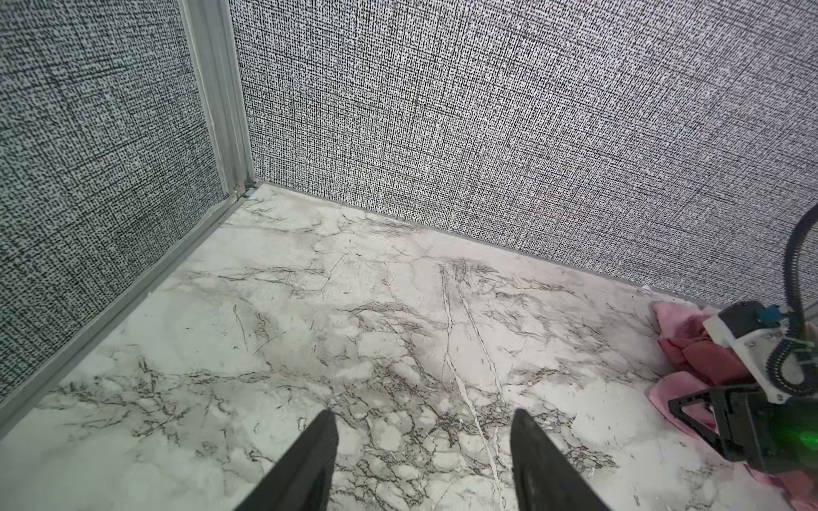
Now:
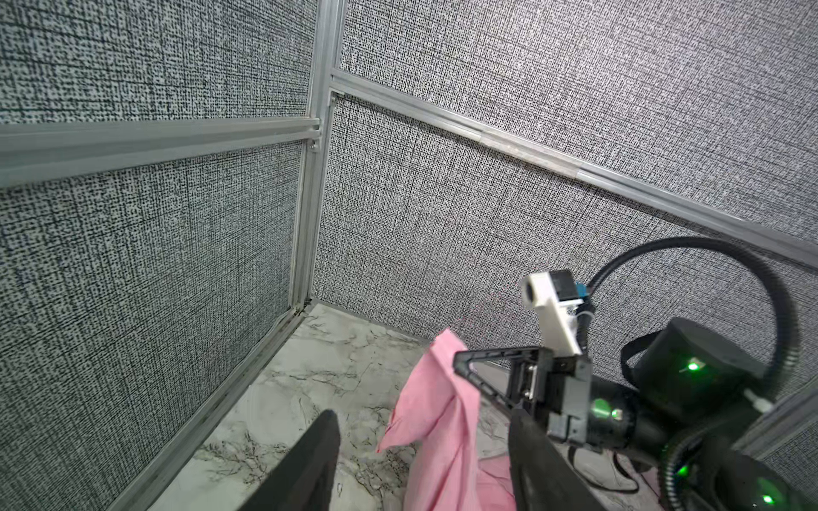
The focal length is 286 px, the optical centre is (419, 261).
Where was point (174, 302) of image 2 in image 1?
out of view
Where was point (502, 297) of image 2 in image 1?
[527, 150]
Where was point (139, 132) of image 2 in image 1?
out of view
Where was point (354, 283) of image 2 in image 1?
[311, 151]
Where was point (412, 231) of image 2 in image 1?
[387, 44]
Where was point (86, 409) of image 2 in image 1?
out of view
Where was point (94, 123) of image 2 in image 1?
out of view
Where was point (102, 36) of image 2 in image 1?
out of view
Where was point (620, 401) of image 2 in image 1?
moved
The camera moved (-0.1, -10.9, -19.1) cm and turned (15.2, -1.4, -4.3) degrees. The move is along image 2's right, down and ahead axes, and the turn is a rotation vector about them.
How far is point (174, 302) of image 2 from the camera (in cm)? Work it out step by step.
Same point in image 1: out of view, so can't triangulate
Depth ~ 38.1 cm
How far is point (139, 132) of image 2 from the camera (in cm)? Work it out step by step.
Same point in image 1: out of view, so can't triangulate
Depth ~ 27.0 cm
